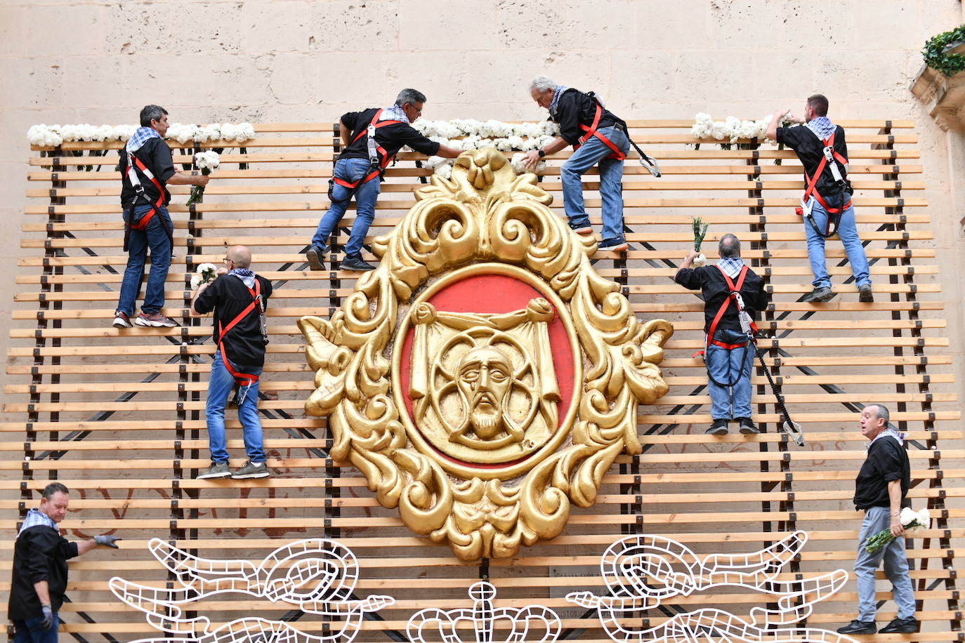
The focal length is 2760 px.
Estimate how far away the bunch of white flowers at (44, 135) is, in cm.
1842.2
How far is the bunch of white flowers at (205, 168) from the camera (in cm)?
1820.3
